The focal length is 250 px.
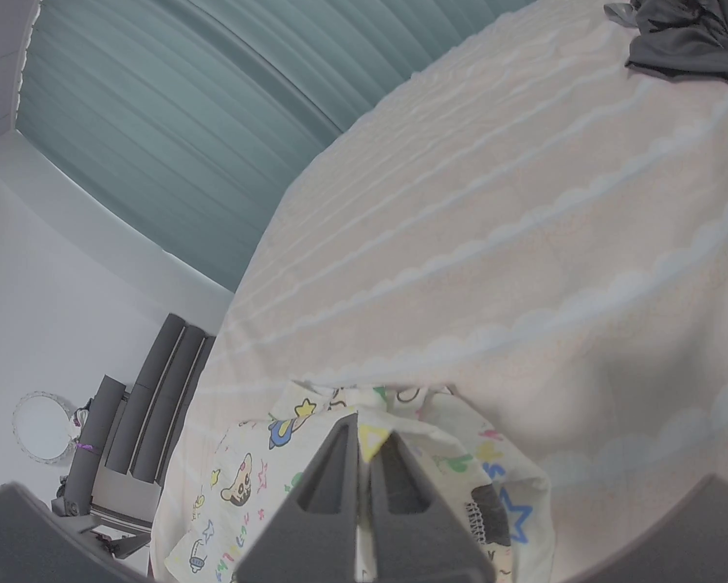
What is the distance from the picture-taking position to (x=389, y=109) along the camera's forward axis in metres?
0.654

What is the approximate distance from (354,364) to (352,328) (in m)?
0.039

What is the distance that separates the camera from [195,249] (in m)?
1.764

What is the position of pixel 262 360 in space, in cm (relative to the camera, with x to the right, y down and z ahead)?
(-14.1, 9.7, 33.1)

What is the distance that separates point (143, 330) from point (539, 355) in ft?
7.720

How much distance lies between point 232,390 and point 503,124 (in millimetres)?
520

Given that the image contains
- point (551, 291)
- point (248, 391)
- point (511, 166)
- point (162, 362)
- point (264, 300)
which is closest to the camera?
point (551, 291)

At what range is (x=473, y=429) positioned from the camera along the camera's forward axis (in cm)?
10.0

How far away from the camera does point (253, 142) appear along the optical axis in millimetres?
1218

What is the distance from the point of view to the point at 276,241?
664mm

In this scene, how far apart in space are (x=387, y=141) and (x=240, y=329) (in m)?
0.498

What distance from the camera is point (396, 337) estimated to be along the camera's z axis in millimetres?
191

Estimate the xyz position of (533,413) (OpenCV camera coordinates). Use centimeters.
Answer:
(8.2, 5.9, 10.2)

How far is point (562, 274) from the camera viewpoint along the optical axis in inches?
4.89

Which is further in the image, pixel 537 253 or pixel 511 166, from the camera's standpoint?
pixel 511 166

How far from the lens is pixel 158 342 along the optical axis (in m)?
1.487

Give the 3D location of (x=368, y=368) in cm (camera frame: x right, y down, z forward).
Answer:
(0.3, 6.1, 19.3)

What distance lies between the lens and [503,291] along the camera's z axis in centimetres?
14.8

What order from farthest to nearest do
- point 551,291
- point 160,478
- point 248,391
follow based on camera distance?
point 160,478
point 248,391
point 551,291

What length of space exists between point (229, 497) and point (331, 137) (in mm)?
1448

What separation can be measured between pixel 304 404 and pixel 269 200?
1577 mm

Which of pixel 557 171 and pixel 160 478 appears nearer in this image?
pixel 557 171

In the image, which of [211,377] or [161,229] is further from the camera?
[161,229]
